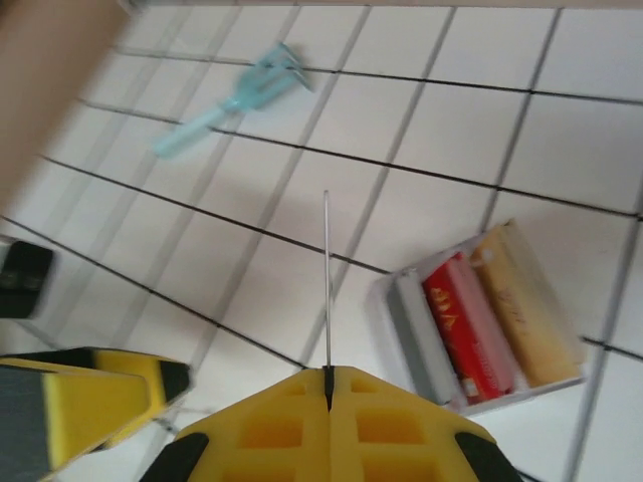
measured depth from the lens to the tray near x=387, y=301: 323mm
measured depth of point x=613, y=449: 248mm
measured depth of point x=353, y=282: 348mm
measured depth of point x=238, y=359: 359mm
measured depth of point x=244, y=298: 380mm
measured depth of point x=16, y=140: 596mm
